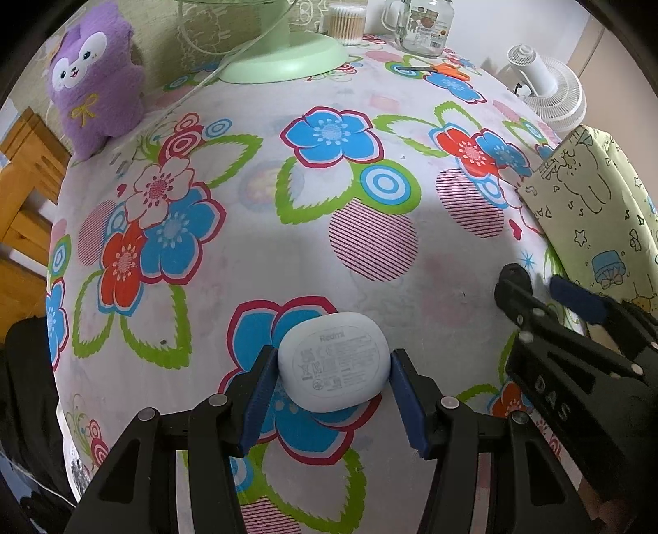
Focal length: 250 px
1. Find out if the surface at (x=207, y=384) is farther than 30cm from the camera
No.
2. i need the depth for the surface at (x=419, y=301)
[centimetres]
13.8
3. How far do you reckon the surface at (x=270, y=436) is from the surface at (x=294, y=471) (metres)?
0.024
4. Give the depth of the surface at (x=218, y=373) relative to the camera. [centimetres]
12.2
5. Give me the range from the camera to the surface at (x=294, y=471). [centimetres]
10.8
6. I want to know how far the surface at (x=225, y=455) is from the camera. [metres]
0.055
